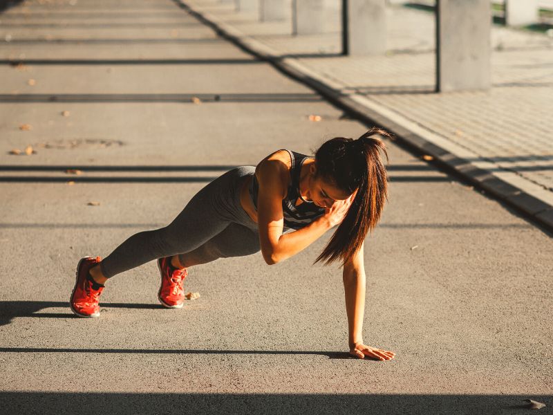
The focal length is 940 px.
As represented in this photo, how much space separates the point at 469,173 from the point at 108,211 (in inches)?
128

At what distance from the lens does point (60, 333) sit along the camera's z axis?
4.95 m

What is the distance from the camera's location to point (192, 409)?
4.01 m

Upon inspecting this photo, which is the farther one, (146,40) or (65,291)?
(146,40)

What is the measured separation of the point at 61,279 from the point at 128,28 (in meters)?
22.7

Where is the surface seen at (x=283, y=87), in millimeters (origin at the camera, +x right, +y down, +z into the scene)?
(116, -1923, 15078)

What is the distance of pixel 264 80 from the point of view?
1585 centimetres

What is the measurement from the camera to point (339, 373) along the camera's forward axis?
14.4 ft

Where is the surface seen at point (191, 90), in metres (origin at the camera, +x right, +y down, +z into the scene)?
(-1.35, -1.86, 14.91)

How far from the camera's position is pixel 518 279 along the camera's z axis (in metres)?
5.79

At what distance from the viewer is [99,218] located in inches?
291

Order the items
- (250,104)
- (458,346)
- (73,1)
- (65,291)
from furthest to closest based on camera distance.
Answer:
1. (73,1)
2. (250,104)
3. (65,291)
4. (458,346)

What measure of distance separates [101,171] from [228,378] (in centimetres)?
512

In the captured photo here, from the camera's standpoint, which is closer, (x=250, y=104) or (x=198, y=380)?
(x=198, y=380)

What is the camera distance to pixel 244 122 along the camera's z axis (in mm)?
11867

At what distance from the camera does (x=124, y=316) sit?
17.0 ft

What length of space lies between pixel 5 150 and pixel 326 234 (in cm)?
460

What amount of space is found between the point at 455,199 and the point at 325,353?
3571mm

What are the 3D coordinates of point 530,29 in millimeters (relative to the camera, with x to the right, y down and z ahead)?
(6229, -4364, 23062)

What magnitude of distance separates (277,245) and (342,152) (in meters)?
0.52

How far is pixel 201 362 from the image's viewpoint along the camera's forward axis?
4.53m

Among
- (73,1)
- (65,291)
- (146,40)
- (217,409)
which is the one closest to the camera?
(217,409)

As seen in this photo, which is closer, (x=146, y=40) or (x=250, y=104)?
(x=250, y=104)
